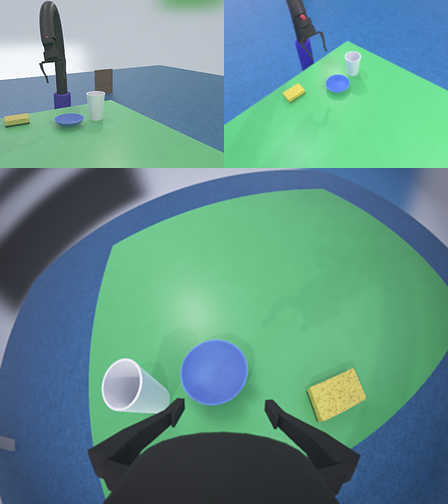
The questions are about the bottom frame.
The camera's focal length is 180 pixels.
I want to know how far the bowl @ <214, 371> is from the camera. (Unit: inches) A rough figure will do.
12 inches.
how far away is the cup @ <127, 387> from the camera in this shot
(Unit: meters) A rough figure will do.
0.26 meters.
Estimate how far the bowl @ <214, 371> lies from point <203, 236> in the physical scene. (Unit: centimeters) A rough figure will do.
45 centimeters.
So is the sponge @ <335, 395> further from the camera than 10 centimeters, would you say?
Yes.
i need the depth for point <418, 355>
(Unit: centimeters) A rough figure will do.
23 centimeters.
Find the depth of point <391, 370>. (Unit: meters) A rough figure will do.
0.24 meters.
